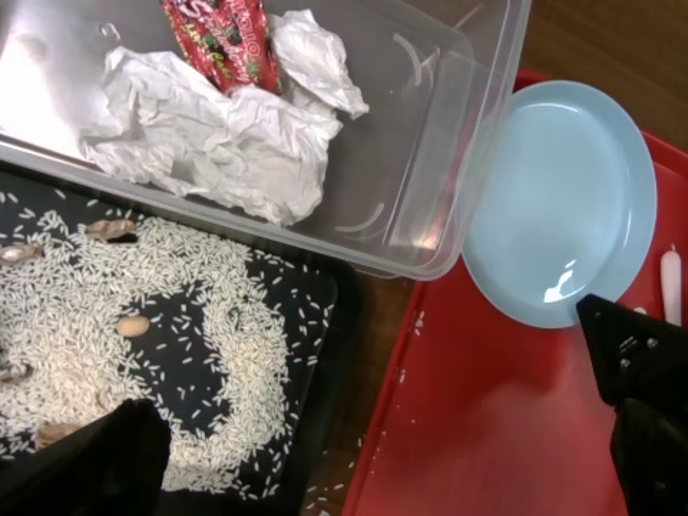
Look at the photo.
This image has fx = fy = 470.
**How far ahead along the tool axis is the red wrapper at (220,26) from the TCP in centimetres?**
23.1 cm forward.

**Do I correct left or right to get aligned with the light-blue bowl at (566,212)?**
Right, I think.

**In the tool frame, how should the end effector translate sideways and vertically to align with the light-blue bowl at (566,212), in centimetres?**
Go 14.3 cm to the right and 6.0 cm down.

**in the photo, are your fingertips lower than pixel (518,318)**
Yes.

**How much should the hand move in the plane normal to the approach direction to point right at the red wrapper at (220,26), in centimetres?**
Aligning the claw with the red wrapper at (220,26) in gripper coordinates takes 9.9 cm to the left and 7.6 cm up.

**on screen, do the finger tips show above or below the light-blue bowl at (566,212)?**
In the photo, the finger tips are below the light-blue bowl at (566,212).

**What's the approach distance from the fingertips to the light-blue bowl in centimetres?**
Approx. 28.5 cm.

